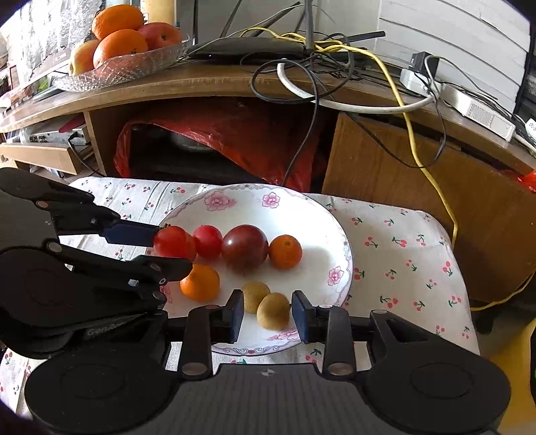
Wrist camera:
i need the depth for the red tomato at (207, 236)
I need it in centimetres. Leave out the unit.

21.9

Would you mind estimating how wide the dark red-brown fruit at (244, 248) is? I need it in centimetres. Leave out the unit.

4.1

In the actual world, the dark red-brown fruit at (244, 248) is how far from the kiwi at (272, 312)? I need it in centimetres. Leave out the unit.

5.6

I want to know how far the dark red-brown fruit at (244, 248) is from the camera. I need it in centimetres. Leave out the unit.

20.1

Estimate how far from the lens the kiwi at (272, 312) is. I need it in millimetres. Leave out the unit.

175

